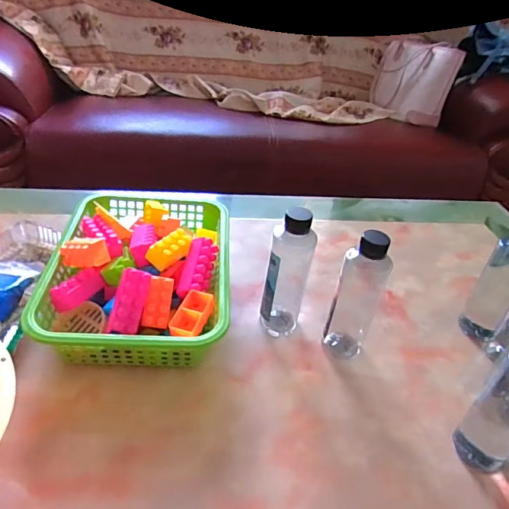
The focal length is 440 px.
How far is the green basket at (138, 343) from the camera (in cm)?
59.3
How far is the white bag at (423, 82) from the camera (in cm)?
151.6
